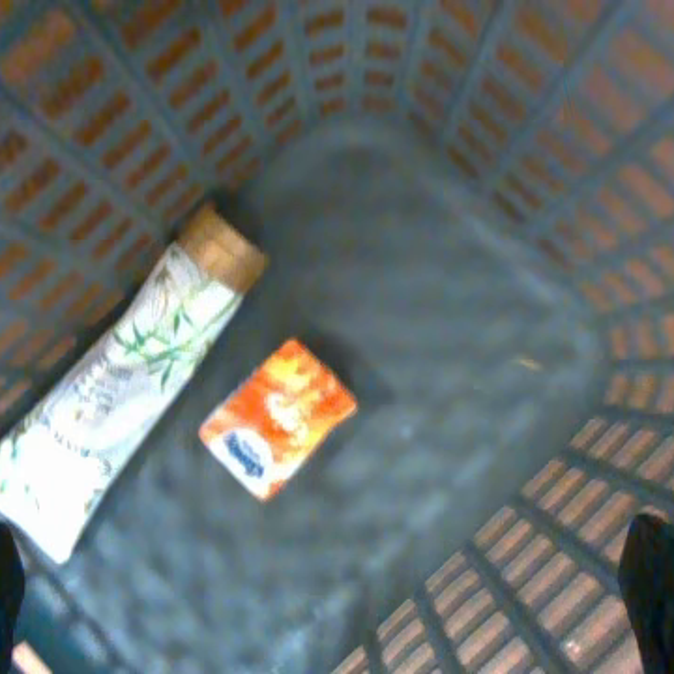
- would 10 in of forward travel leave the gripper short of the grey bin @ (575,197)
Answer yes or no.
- no
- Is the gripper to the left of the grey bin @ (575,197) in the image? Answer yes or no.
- yes
